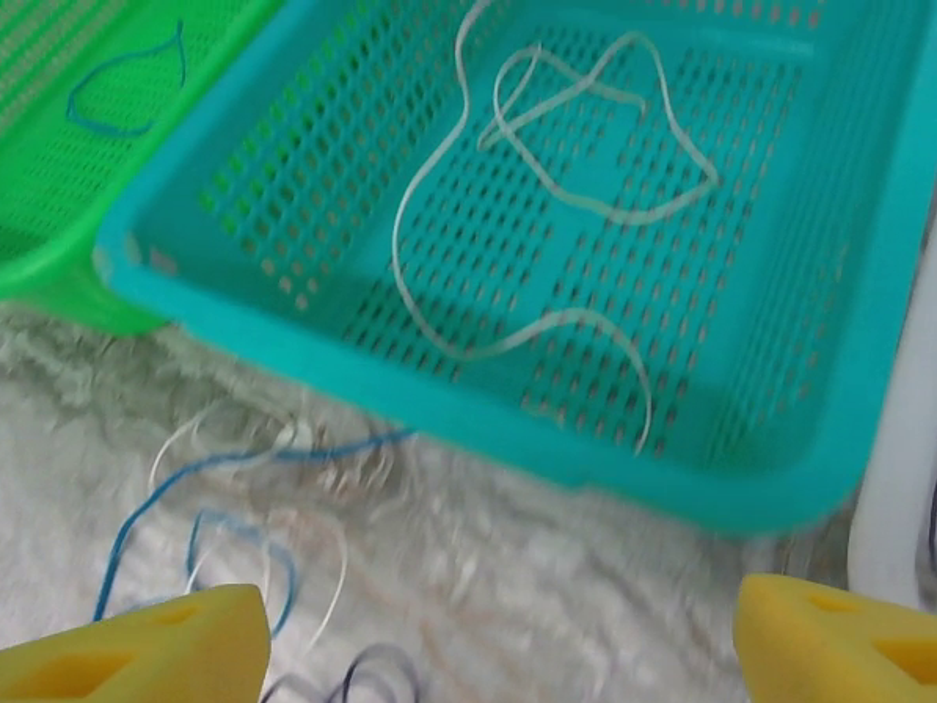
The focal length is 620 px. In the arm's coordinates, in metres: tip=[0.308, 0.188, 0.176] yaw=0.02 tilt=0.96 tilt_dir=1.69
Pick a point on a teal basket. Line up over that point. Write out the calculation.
Teal basket: at (758, 302)
Spot straight below the gripper: (561, 672)
Offset right in the picture ≈ 0.100 m
Offset up in the picture ≈ 0.147 m
Picture right, in the arm's axes = (cos(yaw), sin(yaw)) = (cos(0.02), sin(0.02)) = (1.000, 0.020)
Picture up, in the arm's axes = (-sin(yaw), cos(yaw)) = (-0.020, 1.000)
Move = offset right × picture right + offset up × picture up = 0.100 × (1.000, 0.020) + 0.147 × (-0.020, 1.000) = (0.097, 0.149) m
Goal = tip + move = (0.308, 0.188) + (0.097, 0.149) = (0.405, 0.337) m
Distance to move = √(0.097² + 0.149²) = 0.178 m
Lined up before the move (within 0.02 m)? 0.178 ≥ 0.02, so no
